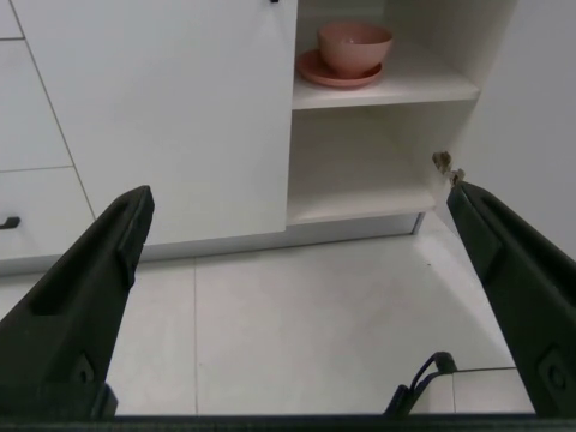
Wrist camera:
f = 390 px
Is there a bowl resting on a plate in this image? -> Yes, a pink bowl is resting on a plate of a similar colour.
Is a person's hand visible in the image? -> No, none is visible.
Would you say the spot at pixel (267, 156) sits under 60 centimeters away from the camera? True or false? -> False
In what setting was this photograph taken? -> Indoors, in front of white cabinets
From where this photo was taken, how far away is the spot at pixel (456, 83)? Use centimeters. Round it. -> Maybe 77 centimeters.
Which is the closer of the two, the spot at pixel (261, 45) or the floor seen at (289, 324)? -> The spot at pixel (261, 45) is closer to the camera.
